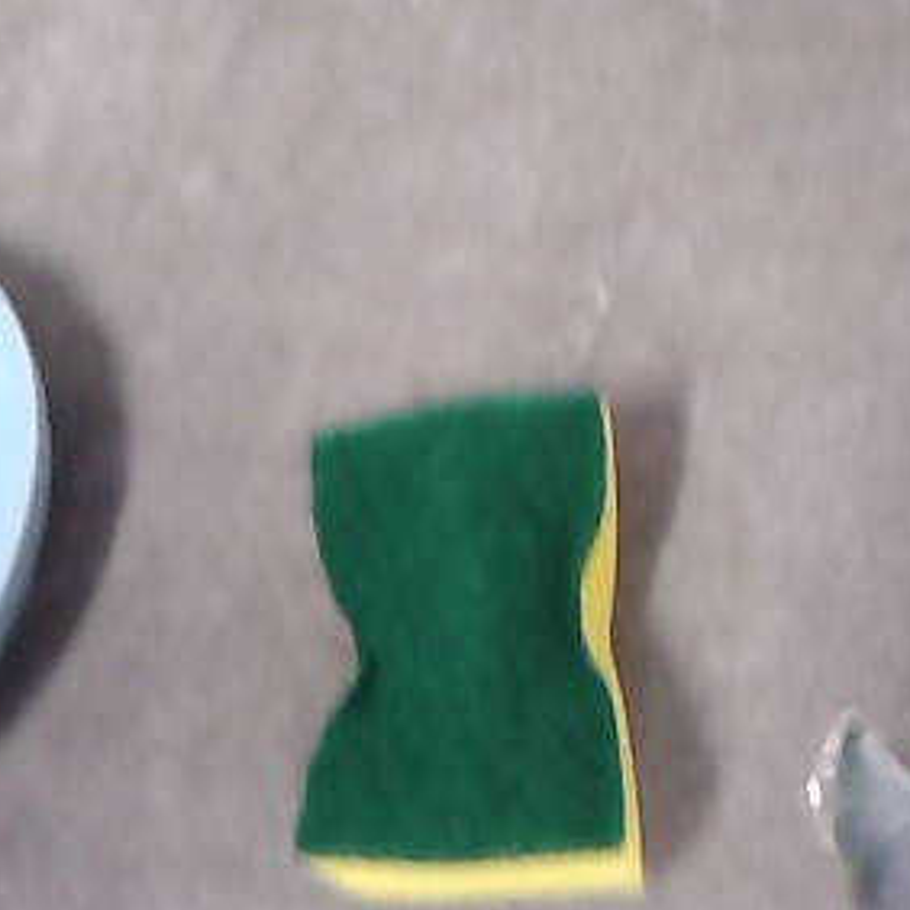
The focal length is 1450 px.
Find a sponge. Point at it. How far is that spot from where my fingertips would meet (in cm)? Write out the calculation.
Where the fingertips would meet: pixel (385, 757), depth ~ 13.4 cm
Sponge: pixel (472, 769), depth ~ 27.9 cm
Forward = object depth - fingertip depth = 27.9 - 13.4 = 14.5 cm
Right of the fingertips ~ 1.7 cm
Down from the fingertips ~ 3.0 cm
Total distance = sqrt(forward**2 + right**2 + down**2) = sqrt(14.5**2 + 1.7**2 + 3.0**2) = 14.9 cm
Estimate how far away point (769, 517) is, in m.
0.313
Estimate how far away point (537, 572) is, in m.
0.294
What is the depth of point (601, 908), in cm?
29.4
